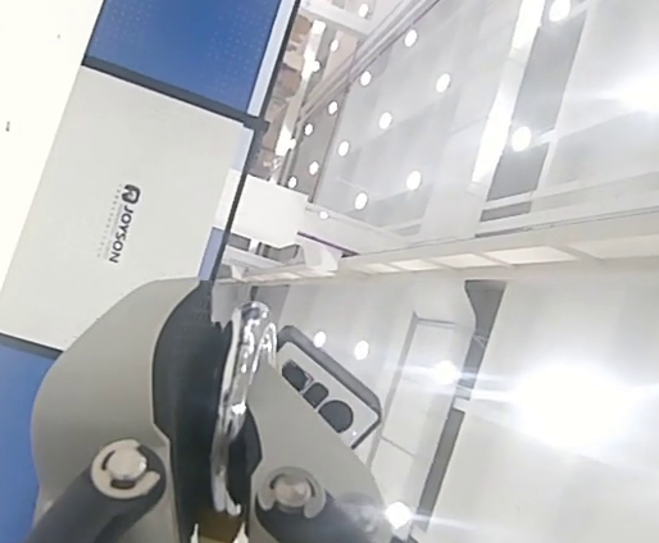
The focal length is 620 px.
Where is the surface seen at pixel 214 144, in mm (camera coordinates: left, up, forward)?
(595, 662, 3221)

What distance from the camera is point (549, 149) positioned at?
653.7 cm

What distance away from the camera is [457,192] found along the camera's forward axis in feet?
24.42

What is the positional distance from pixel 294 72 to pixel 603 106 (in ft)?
15.91

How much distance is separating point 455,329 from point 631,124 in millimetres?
2593

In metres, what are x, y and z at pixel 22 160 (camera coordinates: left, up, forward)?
(0.274, 0.102, 0.527)

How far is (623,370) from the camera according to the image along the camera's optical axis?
5.11 metres

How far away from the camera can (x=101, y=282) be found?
119.22 inches

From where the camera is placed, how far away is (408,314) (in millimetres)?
7737

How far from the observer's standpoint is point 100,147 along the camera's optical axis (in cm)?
305.7

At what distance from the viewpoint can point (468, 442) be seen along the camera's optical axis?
618.6cm

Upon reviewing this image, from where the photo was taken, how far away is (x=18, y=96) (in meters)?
0.45

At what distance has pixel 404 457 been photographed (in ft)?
23.28

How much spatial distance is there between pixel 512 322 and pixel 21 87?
20.597 ft

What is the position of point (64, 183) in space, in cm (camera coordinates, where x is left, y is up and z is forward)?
(133.6, 45.7, 300.7)
